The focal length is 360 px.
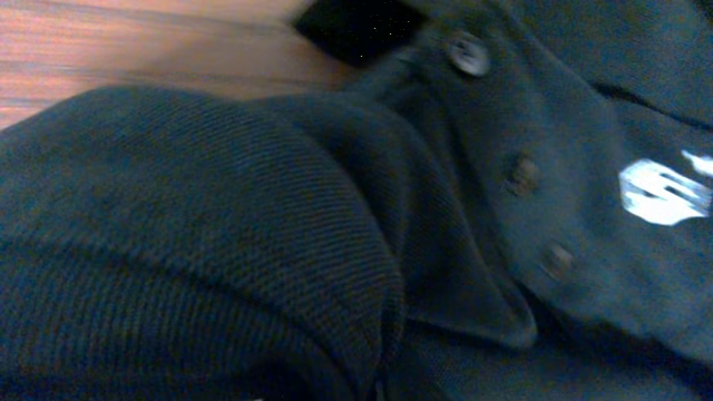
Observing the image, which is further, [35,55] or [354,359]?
[35,55]

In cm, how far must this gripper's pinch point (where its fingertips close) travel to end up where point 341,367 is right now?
3.2

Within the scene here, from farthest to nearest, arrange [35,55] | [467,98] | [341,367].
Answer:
[467,98]
[35,55]
[341,367]

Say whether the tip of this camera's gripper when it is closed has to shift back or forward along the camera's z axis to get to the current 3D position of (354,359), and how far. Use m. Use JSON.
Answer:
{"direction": "back", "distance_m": 0.028}

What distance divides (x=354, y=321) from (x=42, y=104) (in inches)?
4.35

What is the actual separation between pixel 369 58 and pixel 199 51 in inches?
2.25

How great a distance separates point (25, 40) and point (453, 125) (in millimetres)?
141

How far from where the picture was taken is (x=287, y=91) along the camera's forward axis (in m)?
0.122

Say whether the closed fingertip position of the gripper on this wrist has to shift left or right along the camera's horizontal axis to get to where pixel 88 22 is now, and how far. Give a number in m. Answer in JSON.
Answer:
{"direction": "left", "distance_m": 0.079}

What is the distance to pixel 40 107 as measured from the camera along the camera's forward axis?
0.105m

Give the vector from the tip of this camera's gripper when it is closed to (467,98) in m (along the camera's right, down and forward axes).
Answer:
(0.046, -0.075, 0.050)

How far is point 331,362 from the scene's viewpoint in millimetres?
63

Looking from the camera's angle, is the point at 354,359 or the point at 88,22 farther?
the point at 88,22

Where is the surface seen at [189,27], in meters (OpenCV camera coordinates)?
(-0.052, -0.054, 0.113)

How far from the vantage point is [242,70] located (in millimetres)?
118

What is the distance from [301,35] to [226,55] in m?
0.026

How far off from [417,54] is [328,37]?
34 millimetres

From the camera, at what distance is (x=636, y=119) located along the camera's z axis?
0.563 feet

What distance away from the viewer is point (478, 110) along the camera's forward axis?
14.6cm

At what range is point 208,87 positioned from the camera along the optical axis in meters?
0.116

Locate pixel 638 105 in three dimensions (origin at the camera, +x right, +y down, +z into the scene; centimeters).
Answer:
(13.6, -4.5, 17.1)

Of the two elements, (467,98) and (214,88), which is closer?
(214,88)

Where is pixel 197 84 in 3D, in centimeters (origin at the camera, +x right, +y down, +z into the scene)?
(-5.0, -3.7, 11.5)

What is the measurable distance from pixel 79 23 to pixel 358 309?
0.379 ft

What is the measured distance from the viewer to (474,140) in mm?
147

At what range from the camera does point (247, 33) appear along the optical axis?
118mm

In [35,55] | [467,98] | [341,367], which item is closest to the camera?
[341,367]
